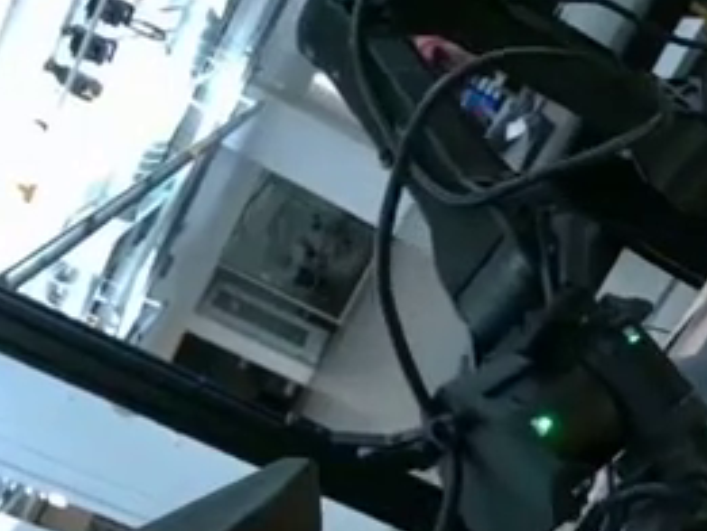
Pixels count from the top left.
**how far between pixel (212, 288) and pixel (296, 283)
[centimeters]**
About 48.3 cm.

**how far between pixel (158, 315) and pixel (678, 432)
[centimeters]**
About 521.5 cm.

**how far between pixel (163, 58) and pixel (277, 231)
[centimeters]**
About 113.2 cm.

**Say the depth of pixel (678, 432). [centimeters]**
About 37.3 cm.

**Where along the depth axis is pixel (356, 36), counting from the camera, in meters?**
About 0.476 m.

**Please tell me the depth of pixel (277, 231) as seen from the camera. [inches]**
About 220.0 in.

